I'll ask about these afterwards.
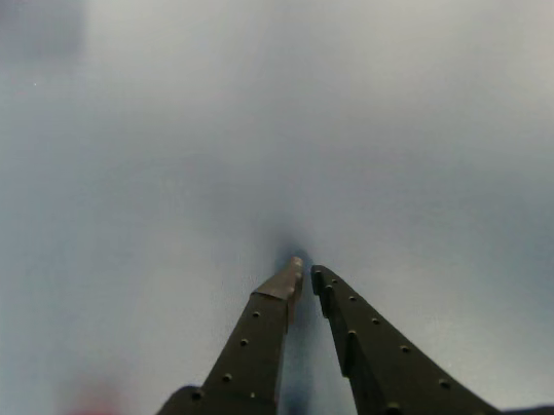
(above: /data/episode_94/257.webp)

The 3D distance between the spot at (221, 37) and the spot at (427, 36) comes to 4.4 in.
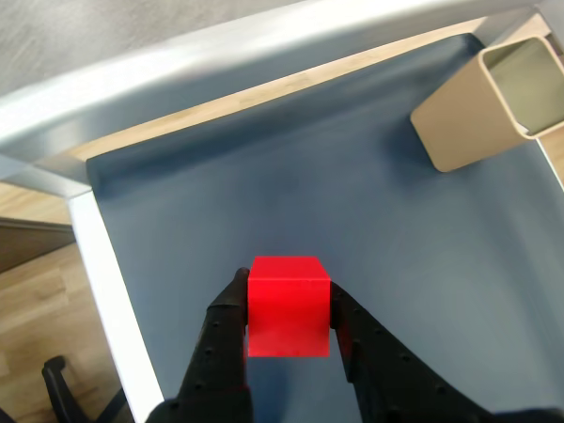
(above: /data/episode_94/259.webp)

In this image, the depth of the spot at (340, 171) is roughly 9.1 in.
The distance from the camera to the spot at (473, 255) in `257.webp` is 5.4 in.
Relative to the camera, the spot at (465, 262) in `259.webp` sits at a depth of 9.0 in.
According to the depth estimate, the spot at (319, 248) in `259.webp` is 8.7 in from the camera.
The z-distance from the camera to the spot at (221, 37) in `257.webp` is 5.2 in.
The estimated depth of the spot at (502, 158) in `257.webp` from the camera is 5.4 in.
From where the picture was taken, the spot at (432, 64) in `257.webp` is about 5.3 in away.
